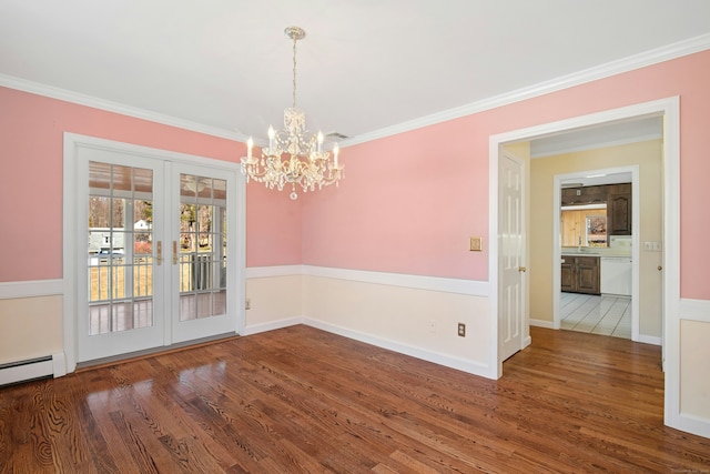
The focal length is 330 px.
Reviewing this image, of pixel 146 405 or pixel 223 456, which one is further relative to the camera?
pixel 146 405

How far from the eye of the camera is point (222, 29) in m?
2.15

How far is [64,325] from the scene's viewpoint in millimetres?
3160

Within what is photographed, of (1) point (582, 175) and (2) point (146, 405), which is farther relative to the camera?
(1) point (582, 175)

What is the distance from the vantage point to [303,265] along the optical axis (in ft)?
16.8

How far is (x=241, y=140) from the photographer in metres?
4.43

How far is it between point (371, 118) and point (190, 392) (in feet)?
10.6

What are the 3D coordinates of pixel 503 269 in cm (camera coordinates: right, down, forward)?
(148, 32, 332)

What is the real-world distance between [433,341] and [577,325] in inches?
115

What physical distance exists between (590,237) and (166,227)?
958cm

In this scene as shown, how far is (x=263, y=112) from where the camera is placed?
11.8 ft

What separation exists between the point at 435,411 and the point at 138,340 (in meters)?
3.20

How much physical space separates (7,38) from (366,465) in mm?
3639

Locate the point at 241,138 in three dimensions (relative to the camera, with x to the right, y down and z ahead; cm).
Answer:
(-151, -131, 441)

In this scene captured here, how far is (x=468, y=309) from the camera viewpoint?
336cm

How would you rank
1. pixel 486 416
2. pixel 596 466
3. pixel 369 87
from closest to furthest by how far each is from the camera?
pixel 596 466
pixel 486 416
pixel 369 87

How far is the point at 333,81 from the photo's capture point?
2.88 m

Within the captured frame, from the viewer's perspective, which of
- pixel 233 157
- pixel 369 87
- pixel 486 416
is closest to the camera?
pixel 486 416

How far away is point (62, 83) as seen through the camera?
2955 millimetres

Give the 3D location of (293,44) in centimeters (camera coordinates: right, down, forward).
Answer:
(-43, -134, 233)

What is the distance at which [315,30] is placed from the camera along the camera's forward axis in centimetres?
217

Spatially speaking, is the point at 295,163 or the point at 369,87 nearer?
the point at 295,163

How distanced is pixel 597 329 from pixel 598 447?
341cm
